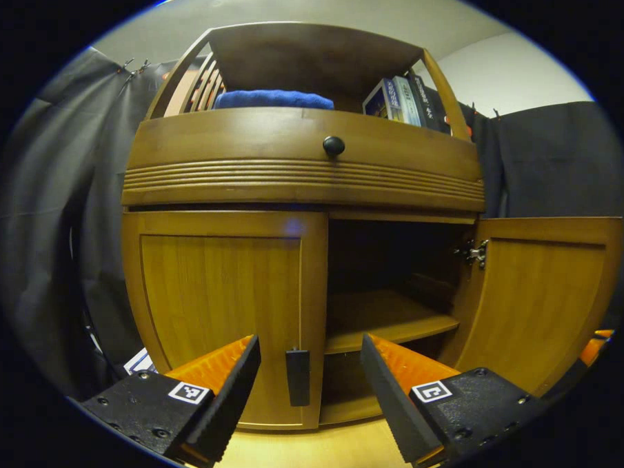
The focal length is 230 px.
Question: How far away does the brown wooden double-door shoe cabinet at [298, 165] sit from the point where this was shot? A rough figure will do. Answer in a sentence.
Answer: From the viewpoint of this photo, the brown wooden double-door shoe cabinet at [298, 165] is 23 cm away.

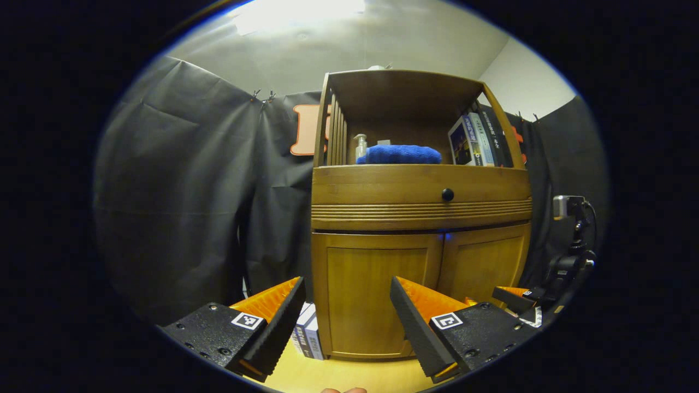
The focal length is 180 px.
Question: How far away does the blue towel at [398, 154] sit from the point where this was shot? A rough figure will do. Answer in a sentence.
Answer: From the viewpoint of this photo, the blue towel at [398, 154] is 36 cm away.

